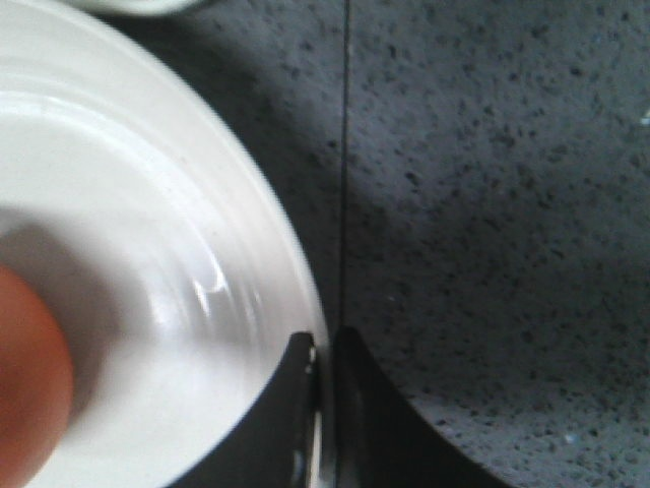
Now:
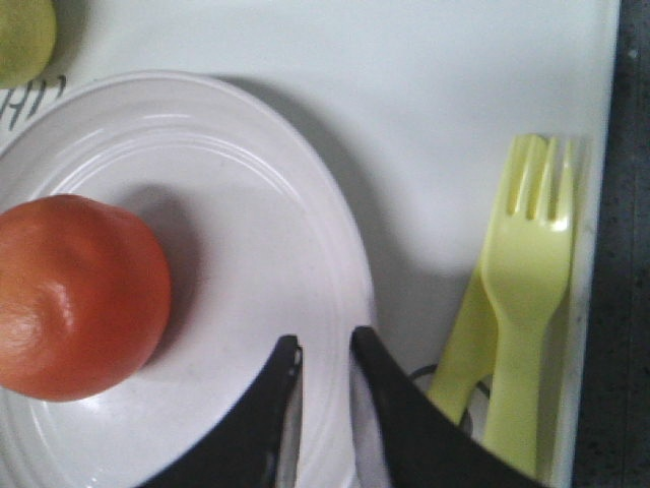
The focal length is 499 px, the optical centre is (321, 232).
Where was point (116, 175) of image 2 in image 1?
out of view
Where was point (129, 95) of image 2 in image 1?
out of view
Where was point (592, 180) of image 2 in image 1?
out of view
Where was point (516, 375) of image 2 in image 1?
out of view
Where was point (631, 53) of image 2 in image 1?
out of view
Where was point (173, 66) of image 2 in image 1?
out of view
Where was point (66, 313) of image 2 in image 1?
out of view
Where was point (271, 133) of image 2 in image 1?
out of view
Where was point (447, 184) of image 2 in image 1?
out of view
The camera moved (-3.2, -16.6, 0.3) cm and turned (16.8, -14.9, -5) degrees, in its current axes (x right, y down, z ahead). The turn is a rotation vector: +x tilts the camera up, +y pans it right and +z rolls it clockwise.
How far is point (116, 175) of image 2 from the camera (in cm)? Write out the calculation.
In image 1: out of view, so can't triangulate
Depth by eye ≈ 22.6 cm
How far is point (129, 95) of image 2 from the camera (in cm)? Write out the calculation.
In image 1: out of view, so can't triangulate
Depth by eye ≈ 21.1 cm
